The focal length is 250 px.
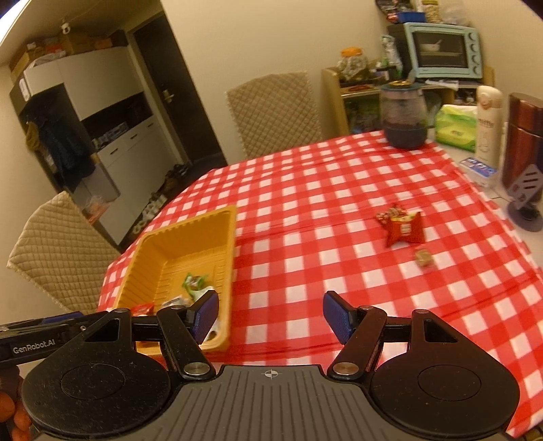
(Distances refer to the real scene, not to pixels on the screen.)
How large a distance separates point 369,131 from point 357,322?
150.7 centimetres

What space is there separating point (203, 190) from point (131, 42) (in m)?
3.15

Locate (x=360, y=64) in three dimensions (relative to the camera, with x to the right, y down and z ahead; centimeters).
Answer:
(45.3, -84.9, 100.6)

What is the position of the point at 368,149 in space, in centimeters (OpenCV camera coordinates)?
(25.6, -22.3, 60.7)

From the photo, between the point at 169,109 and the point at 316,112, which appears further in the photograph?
the point at 169,109

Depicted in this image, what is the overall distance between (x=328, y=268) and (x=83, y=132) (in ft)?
8.06

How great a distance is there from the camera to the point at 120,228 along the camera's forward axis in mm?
2125

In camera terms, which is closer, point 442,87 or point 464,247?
point 464,247

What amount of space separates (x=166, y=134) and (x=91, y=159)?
4.318 feet

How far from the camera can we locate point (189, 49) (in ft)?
3.81

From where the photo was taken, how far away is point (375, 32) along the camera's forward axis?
3.287ft

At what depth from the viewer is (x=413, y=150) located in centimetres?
54.4

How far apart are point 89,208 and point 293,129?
6.584ft

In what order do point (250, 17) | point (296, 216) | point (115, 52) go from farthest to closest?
point (115, 52) > point (250, 17) > point (296, 216)

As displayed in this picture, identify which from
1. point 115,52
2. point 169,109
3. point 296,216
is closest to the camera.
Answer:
point 296,216

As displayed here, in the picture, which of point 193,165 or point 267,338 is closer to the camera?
point 267,338

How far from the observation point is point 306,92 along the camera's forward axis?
1126 mm

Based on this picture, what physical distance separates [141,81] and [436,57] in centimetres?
319.9

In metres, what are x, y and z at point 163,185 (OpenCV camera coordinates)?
(-1.306, -0.599, 2.859)

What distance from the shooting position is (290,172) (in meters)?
0.62

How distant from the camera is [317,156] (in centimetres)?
66.5

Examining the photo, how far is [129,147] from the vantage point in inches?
91.96

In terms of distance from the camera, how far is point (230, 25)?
3.491 feet
